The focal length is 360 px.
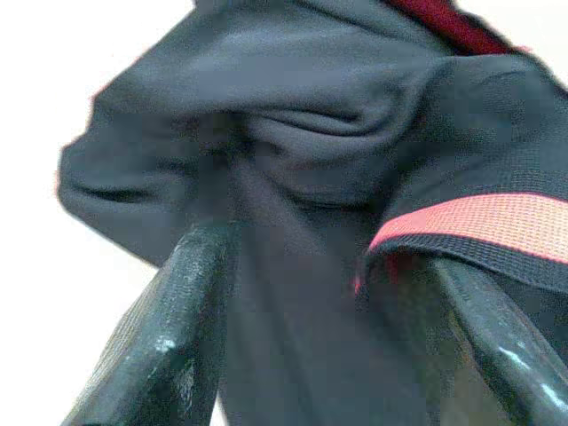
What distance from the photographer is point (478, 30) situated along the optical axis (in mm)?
138

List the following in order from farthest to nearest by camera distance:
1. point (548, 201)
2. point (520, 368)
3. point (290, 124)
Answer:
point (290, 124), point (548, 201), point (520, 368)

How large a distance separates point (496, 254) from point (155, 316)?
2.43 inches

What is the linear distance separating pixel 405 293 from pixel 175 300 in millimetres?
49

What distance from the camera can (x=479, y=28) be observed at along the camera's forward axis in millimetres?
138

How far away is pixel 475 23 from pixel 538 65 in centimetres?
4.5

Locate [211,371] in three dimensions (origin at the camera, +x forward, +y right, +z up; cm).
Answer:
(6.8, -1.4, -3.1)

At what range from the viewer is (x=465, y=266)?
66 millimetres

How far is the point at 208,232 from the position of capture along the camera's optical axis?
0.255 feet

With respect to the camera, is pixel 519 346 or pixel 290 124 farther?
pixel 290 124

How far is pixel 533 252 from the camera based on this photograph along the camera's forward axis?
67mm

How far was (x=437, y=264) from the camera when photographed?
0.068m

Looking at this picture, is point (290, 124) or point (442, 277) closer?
point (442, 277)

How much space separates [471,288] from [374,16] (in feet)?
0.398

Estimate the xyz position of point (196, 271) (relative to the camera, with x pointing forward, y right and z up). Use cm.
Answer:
(6.7, -1.7, -1.1)

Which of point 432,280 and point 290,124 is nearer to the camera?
point 432,280

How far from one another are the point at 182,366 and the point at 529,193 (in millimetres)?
76

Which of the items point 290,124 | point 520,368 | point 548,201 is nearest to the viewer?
point 520,368

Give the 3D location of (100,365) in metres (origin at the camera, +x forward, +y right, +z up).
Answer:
(0.056, -0.029, -0.024)

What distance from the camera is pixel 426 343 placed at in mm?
73

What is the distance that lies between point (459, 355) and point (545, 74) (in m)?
0.088

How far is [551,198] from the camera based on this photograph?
7.4 cm

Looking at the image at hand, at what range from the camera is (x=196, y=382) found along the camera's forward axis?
2.42 inches
